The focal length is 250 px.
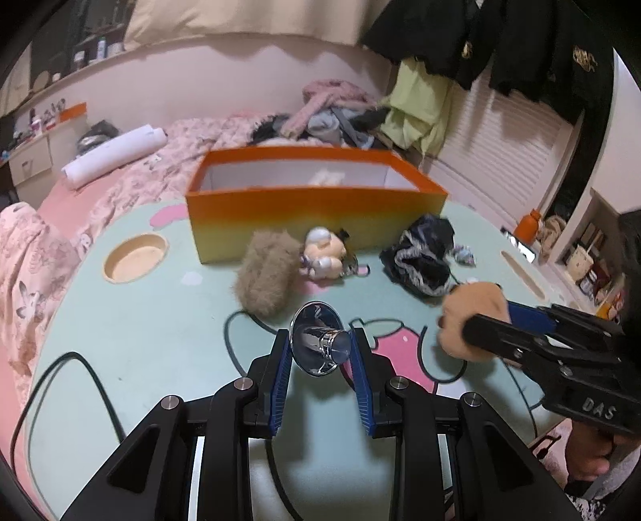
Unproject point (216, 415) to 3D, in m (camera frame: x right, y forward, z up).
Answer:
(-0.031, 0.060, -0.042)

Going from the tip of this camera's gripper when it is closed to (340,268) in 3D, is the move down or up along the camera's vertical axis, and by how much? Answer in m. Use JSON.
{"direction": "up", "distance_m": 0.039}

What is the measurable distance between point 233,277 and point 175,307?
0.051 m

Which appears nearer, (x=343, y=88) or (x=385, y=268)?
(x=385, y=268)

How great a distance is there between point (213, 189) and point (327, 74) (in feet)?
3.809

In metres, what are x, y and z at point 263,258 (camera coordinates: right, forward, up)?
(-0.035, 0.148, 0.010)

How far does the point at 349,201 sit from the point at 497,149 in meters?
0.869

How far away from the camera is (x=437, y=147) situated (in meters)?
0.900

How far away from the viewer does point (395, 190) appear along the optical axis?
0.186m

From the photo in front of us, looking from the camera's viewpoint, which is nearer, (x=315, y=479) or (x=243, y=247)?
(x=315, y=479)

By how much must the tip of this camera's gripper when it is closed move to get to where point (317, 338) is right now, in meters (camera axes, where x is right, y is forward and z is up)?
(-0.001, -0.018, 0.005)

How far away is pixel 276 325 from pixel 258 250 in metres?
0.050

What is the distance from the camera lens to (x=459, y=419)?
0.197 ft

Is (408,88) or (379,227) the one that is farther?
(408,88)

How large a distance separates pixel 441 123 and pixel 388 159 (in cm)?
83.8

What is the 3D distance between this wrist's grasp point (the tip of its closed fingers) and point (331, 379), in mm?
27

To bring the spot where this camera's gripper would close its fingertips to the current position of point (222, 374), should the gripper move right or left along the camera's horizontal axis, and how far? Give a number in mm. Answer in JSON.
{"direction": "left", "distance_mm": 57}

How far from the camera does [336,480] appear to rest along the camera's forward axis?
91mm

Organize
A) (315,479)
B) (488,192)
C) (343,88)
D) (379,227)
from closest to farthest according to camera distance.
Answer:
(315,479) → (379,227) → (488,192) → (343,88)

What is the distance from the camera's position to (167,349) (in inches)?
5.14

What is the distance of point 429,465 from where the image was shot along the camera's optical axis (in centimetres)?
4.3

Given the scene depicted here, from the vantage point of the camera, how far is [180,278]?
0.176 metres

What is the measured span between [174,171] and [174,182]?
12.0cm

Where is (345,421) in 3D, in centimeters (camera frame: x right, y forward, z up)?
(1.3, 11.6, -7.9)

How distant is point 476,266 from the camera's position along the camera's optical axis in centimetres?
24.0

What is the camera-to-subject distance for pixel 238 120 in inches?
36.94

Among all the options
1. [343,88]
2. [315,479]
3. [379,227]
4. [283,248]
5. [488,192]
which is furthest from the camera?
[343,88]
